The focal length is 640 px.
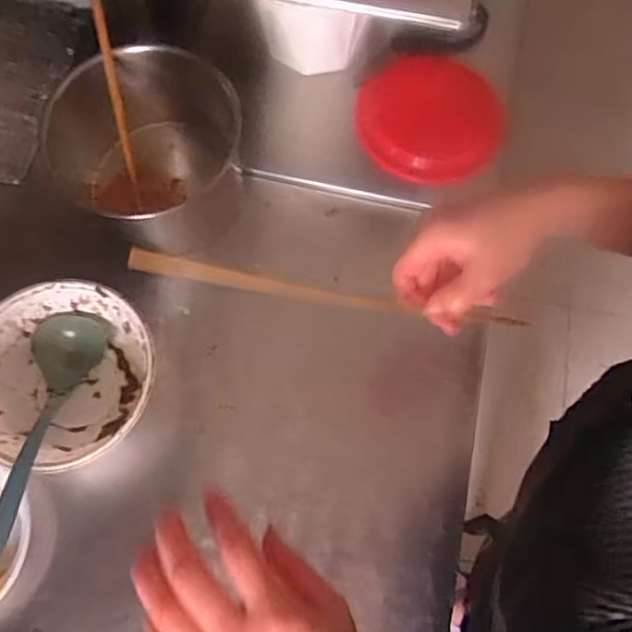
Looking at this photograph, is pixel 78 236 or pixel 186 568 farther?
pixel 78 236

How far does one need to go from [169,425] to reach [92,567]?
132 millimetres

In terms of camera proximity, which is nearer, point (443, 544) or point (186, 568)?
point (186, 568)

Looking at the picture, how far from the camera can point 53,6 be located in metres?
0.746

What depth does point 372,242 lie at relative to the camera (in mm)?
670

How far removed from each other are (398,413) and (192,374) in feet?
0.643

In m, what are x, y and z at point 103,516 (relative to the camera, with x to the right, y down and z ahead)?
(-0.185, 0.175, 0.558)

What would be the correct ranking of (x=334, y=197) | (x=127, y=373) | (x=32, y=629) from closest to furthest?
(x=32, y=629) < (x=127, y=373) < (x=334, y=197)

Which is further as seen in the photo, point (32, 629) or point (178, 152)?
point (178, 152)

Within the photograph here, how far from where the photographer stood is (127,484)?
569 mm

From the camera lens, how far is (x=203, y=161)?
2.283 feet

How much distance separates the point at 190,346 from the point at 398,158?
0.291 m

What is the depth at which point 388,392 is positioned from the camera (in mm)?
602

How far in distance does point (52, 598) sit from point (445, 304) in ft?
1.308

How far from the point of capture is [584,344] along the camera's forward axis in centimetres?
137.9

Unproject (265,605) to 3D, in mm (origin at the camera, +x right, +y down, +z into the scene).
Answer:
(-23, 134, 296)

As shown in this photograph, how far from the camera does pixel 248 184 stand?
2.184ft

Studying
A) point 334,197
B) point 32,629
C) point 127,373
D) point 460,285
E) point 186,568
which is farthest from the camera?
point 334,197

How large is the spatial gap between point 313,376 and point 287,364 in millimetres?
27

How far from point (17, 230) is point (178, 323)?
197mm

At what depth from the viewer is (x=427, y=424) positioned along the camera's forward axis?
59.2 centimetres

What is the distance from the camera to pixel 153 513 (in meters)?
0.555

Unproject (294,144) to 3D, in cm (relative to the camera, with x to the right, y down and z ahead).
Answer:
(-2.6, -20.9, 77.9)
